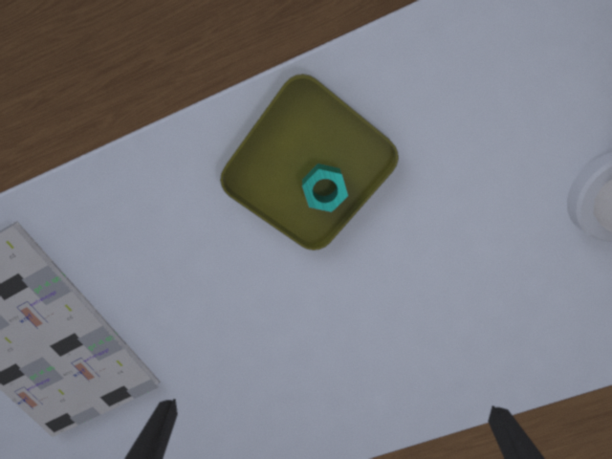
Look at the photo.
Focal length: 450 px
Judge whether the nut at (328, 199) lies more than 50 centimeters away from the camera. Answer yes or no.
No.
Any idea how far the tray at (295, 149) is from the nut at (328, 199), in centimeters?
5.7
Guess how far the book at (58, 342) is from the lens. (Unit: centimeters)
50.5
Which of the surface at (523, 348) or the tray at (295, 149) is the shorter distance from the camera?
tray at (295, 149)
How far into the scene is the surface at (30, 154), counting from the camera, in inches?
43.1
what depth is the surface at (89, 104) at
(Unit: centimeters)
104.8
